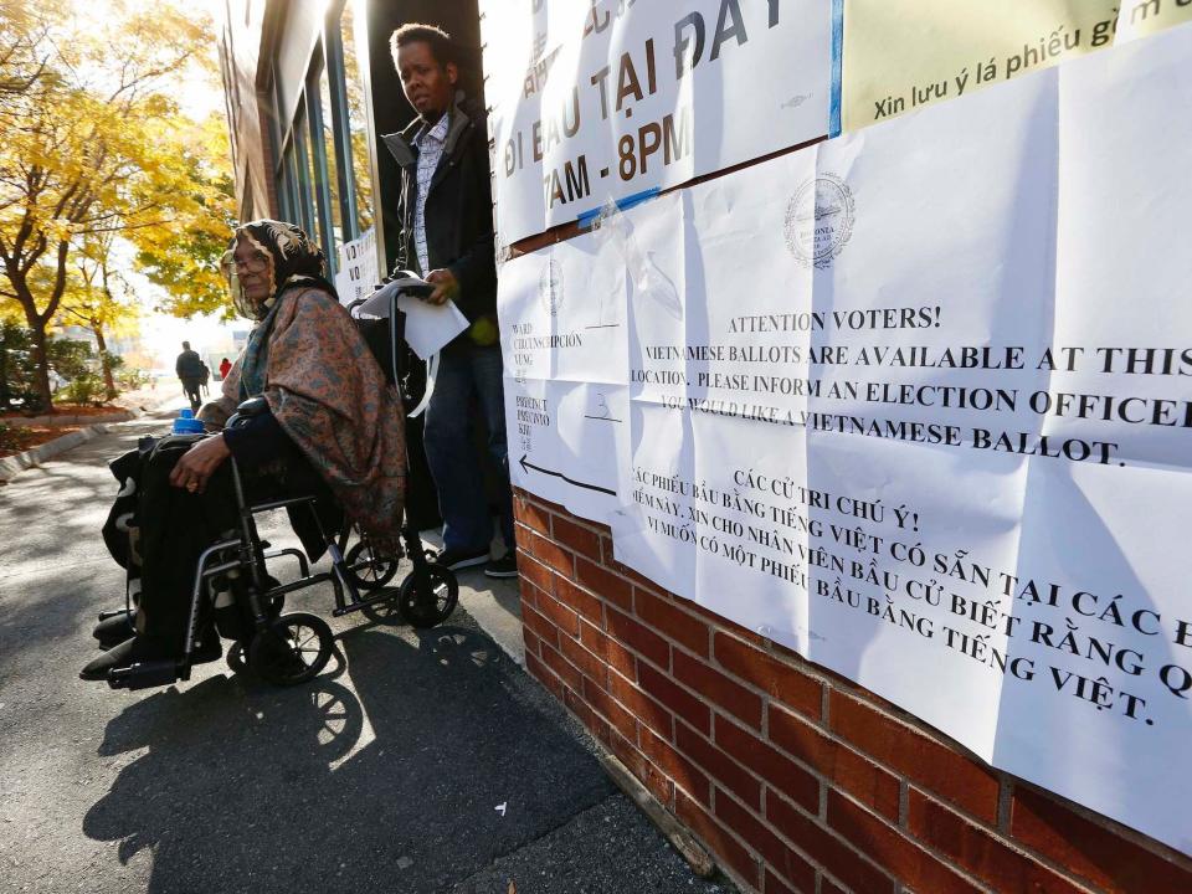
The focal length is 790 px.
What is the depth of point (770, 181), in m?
1.11
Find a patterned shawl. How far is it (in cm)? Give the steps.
Location: (323, 390)
Endpoints: (246, 226), (392, 541)
Span in pixels = sqrt((392 - 246)^2 + (541 - 226)^2) = 347 px
Real span ≈ 95.4 cm
Distance from the camera = focal length * real span / span in pixels = 790 * 95.4 / 347 = 217.2 cm
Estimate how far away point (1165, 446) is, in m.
0.84
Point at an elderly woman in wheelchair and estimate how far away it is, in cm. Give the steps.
Location: (252, 467)
Endpoints: (185, 676), (319, 251)
Span in pixels = sqrt((319 - 185)^2 + (676 - 251)^2) = 446 px
Real span ≈ 117.5 cm
Distance from the camera = focal length * real span / span in pixels = 790 * 117.5 / 446 = 208.1 cm
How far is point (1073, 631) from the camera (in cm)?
91.6
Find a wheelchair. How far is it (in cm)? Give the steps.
Location: (263, 595)
Endpoints: (111, 684), (412, 524)
Span in pixels = sqrt((412 - 111)^2 + (684 - 524)^2) = 341 px
Real span ≈ 90.7 cm
Distance from the camera = focal length * real span / span in pixels = 790 * 90.7 / 341 = 210.1 cm
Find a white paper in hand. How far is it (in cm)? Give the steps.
Location: (419, 317)
Endpoints: (371, 294), (455, 335)
Span in pixels = sqrt((455 - 371)^2 + (335 - 294)^2) = 93 px
Real span ≈ 25.9 cm
Distance from the camera = focal length * real span / span in pixels = 790 * 25.9 / 93 = 220.0 cm
